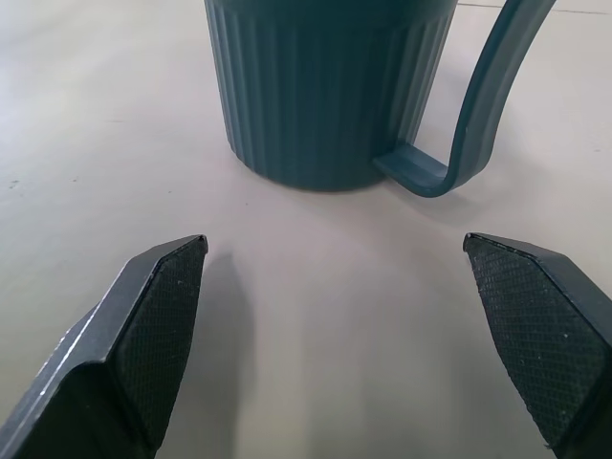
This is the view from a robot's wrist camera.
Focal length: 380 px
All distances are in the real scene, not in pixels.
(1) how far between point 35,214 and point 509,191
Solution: 0.167m
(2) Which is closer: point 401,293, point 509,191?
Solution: point 401,293
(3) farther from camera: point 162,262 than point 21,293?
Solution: no
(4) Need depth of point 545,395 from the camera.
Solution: 0.067m
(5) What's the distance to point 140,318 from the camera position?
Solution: 0.063m
